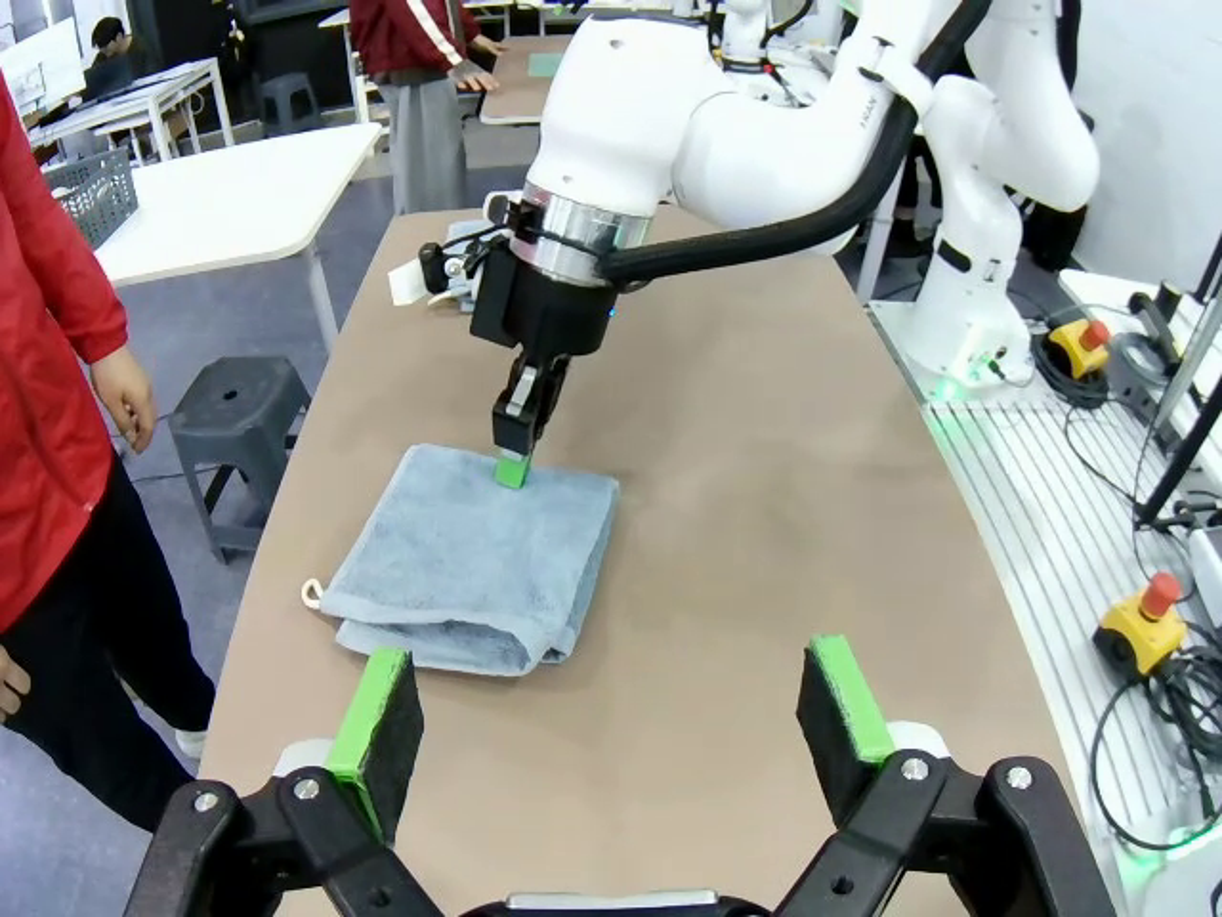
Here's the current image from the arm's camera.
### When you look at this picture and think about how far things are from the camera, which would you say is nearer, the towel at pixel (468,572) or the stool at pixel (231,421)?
The towel sits closer.

